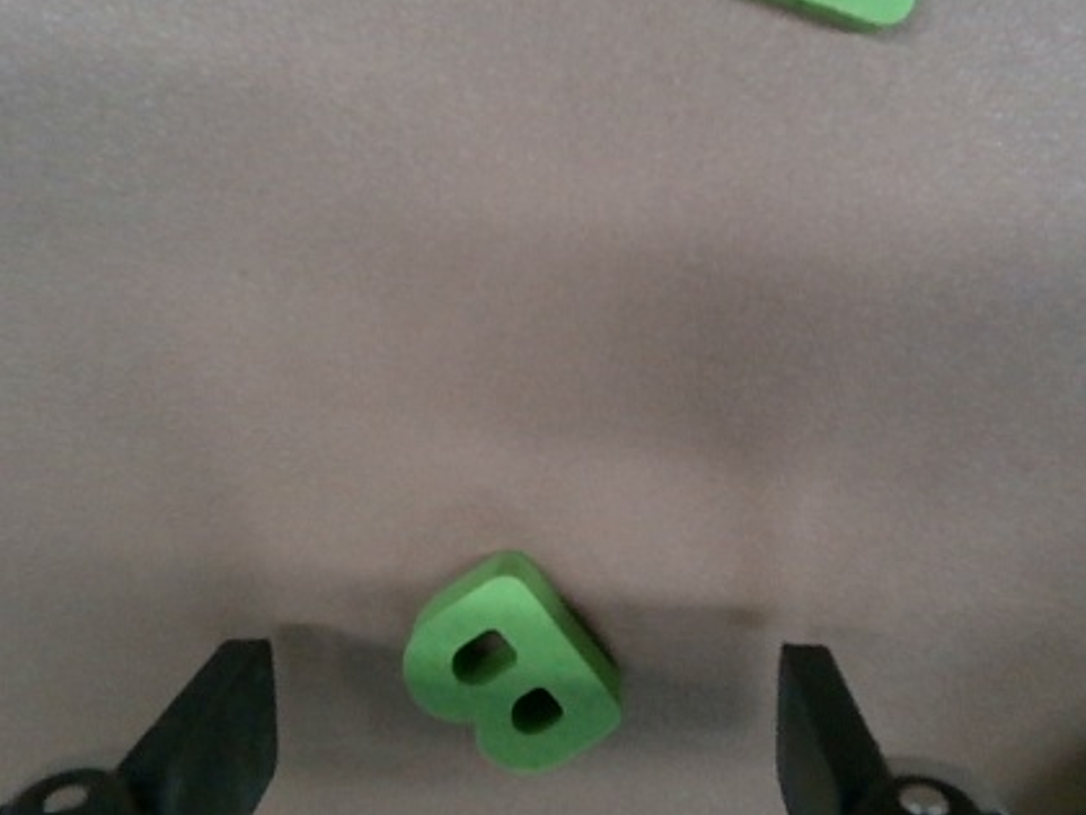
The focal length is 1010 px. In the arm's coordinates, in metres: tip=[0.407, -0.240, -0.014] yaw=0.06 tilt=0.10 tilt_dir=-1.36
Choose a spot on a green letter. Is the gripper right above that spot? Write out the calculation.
Green letter: at (508, 666)
Going straight down, the gripper lands at: (524, 713)
Offset right in the image ~ -0.001 m
Offset up in the image ~ 0.015 m
Image right, in the arm's axes = (cos(yaw), sin(yaw)) = (cos(0.06), sin(0.06)) = (0.998, 0.060)
Image up, in the arm's axes = (-sin(yaw), cos(yaw)) = (-0.060, 0.998)
Move = offset right * image right + offset up * image up = -0.001 * (0.998, 0.060) + 0.015 * (-0.060, 0.998) = (-0.002, 0.015) m
New position = tip + move = (0.407, -0.240) + (-0.002, 0.015) = (0.405, -0.225) m
Distance to move = sqrt((-0.002)**2 + 0.015**2) = 0.015 m
Lined up (within 0.02 m)? 0.015 < 0.02, so yes
